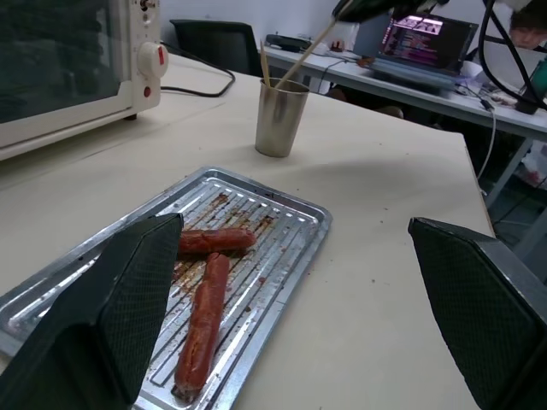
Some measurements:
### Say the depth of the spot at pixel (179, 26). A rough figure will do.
0.88 meters from the camera.

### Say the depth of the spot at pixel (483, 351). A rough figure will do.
0.07 meters from the camera.

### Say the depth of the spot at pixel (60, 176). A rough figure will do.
0.31 meters from the camera.

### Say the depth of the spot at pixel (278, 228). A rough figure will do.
0.29 meters from the camera.

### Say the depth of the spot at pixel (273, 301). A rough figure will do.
0.22 meters from the camera.

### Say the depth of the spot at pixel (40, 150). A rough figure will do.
0.34 meters from the camera.

